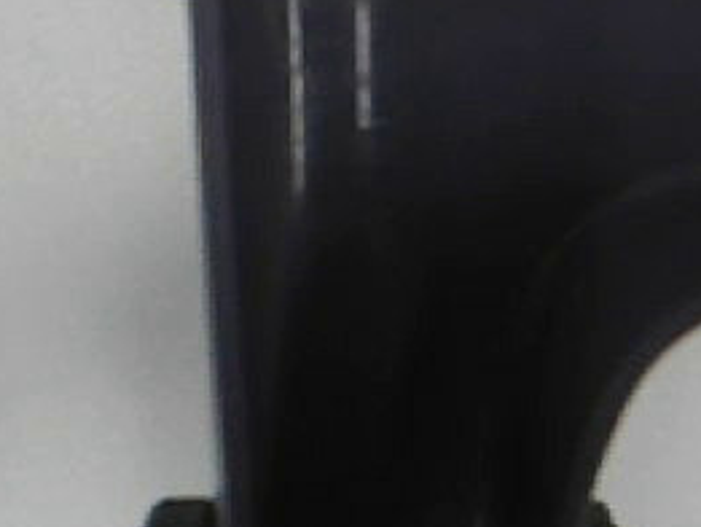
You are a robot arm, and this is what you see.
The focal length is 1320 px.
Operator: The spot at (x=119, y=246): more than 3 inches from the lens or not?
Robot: yes
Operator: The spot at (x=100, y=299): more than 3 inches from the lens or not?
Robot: yes
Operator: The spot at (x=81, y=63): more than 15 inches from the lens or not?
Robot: no
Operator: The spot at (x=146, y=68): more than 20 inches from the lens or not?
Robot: no
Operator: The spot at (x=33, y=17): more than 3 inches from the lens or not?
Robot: yes
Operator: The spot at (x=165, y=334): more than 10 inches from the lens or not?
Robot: no
